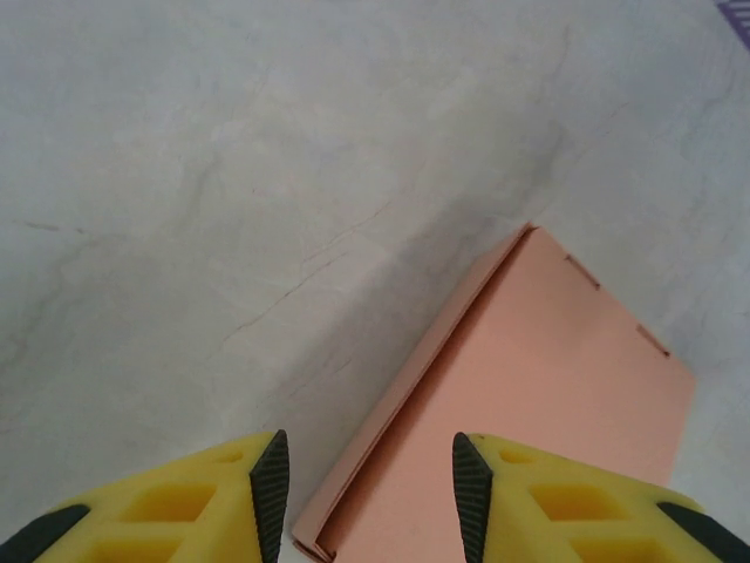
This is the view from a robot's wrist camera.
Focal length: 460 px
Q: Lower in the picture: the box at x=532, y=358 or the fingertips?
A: In the picture, the fingertips appear lower than the box at x=532, y=358.
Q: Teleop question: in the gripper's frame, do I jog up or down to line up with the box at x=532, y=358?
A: It's down.
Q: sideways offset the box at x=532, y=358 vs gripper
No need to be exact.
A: I'd say 0.06 m right.
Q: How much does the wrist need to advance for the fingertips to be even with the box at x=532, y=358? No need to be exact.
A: That'd be 0.07 m.
